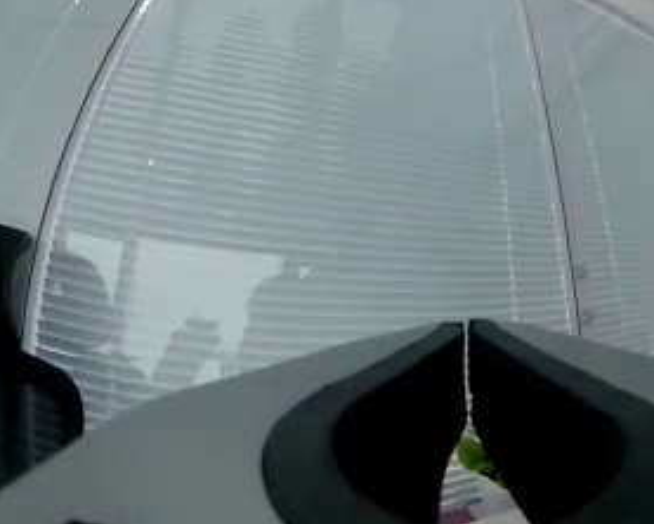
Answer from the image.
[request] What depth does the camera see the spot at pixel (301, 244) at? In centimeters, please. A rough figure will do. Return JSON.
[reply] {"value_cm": 69}
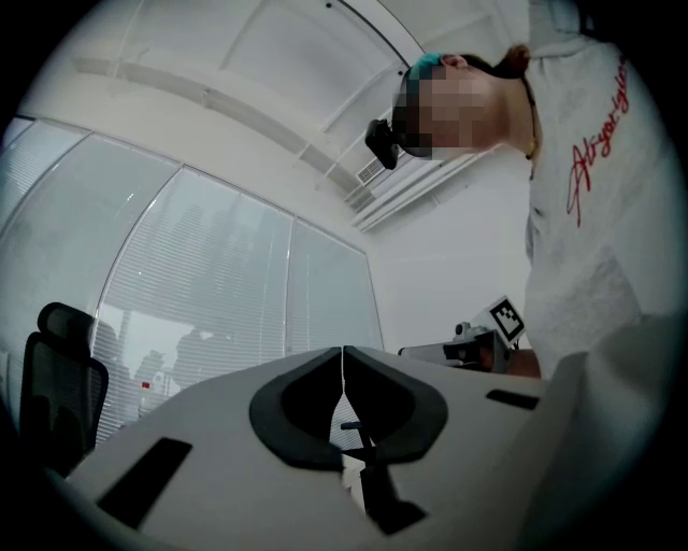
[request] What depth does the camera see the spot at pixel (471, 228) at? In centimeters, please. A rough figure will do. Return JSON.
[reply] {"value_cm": 149}
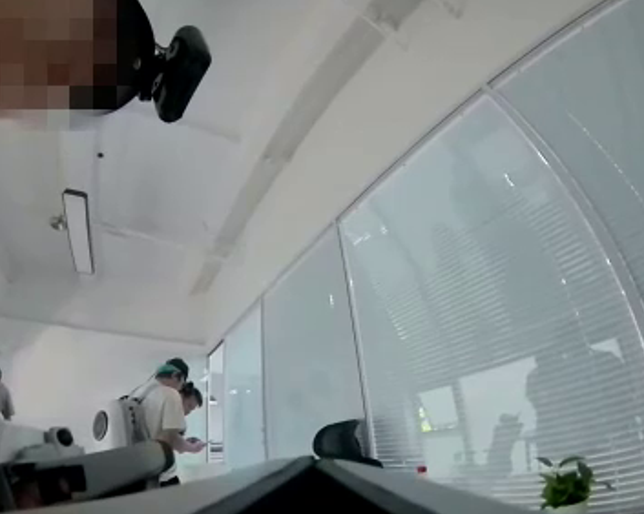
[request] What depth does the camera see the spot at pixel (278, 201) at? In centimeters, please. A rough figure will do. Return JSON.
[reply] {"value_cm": 266}
